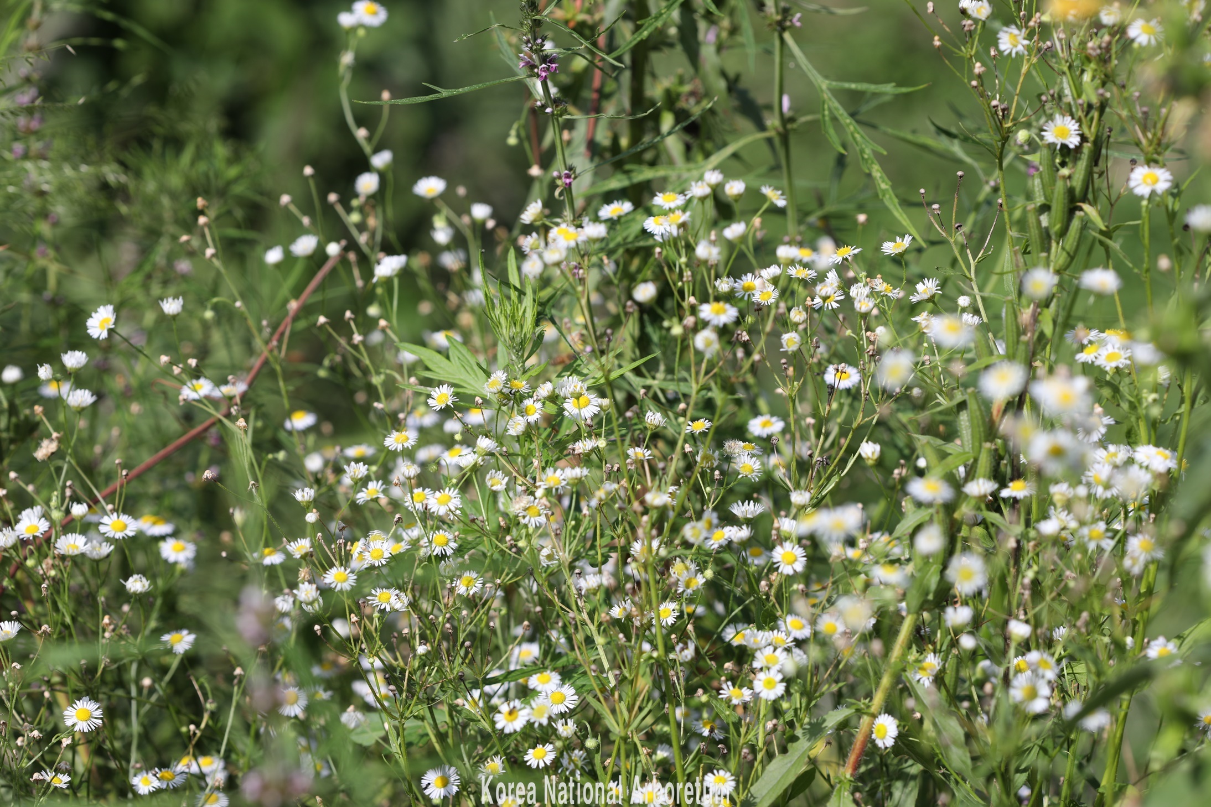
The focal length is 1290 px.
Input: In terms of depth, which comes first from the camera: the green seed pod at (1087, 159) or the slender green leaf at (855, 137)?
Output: green seed pod
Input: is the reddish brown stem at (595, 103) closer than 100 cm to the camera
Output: yep
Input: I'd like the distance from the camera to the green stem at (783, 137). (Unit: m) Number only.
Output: 0.640
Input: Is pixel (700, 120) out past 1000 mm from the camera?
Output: nope
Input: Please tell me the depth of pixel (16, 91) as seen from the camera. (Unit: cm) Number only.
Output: 71.5
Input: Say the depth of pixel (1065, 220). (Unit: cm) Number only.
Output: 49.3
